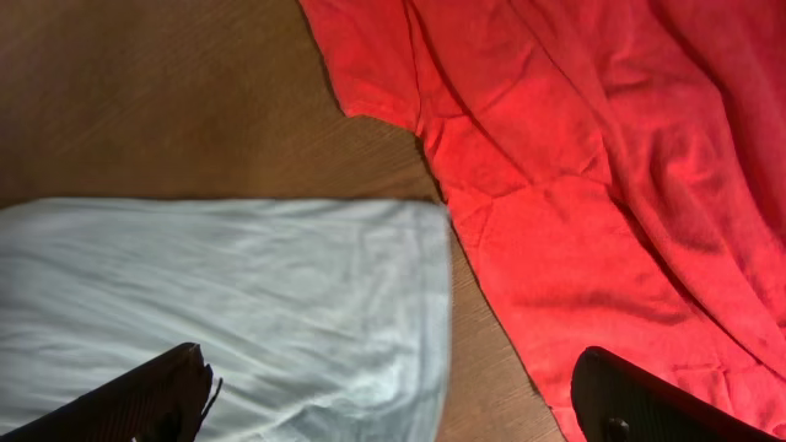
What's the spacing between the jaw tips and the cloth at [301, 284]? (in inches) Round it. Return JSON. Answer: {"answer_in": 9}
